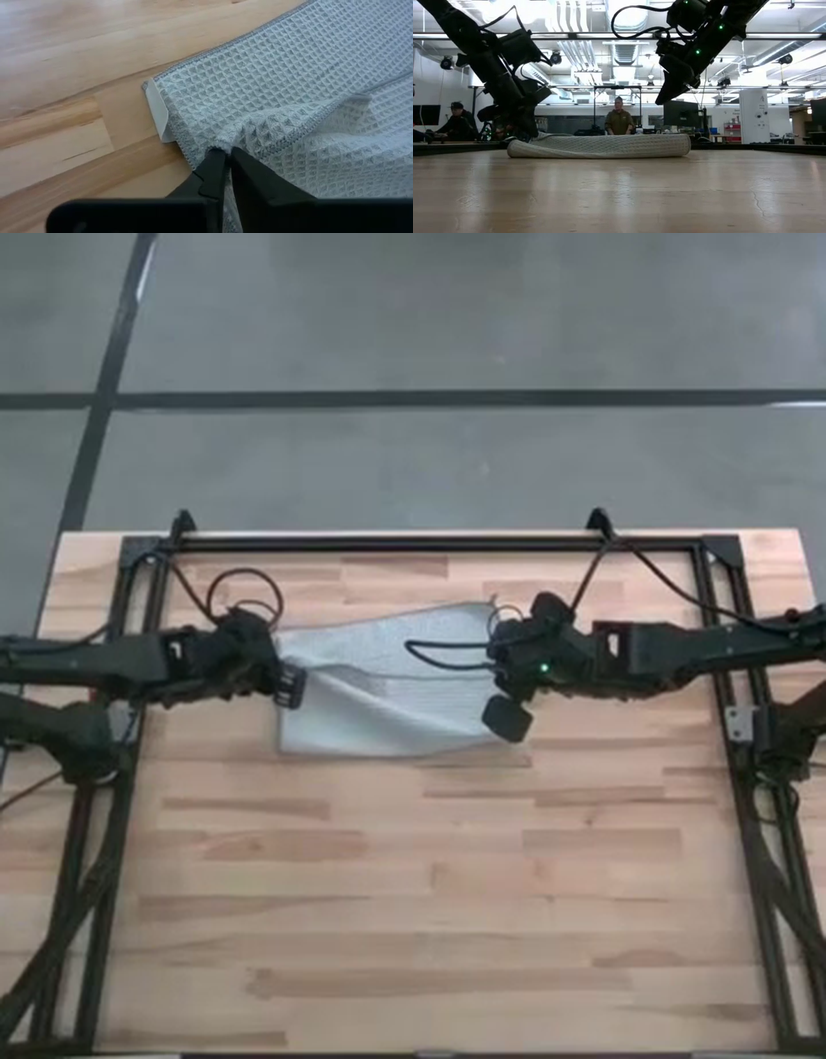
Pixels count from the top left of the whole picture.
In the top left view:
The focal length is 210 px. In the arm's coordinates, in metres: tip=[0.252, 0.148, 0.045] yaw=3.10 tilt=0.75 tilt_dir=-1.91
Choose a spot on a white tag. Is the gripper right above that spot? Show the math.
White tag: at (157, 116)
Spot straight below the gripper: (208, 165)
Error right in the image ≈ -0.037 m
Error up in the image ≈ 0.031 m
Image right, in the arm's axes = (cos(yaw), sin(yaw)) = (cos(3.10), sin(3.10)) = (-0.999, 0.042)
Image up, in the arm's axes = (-sin(yaw), cos(yaw)) = (-0.042, -0.999)
Move = error right · image right + error up · image up = -0.037 · (-0.999, 0.042) + 0.031 · (-0.042, -0.999) = (0.036, -0.033) m
Target = tip + move = (0.252, 0.148) + (0.036, -0.033) = (0.288, 0.115) m
Length of the move = √(0.036² + (-0.033)²) = 0.049 m
Lined up (within 0.02 m)? 0.049 ≥ 0.02, so no
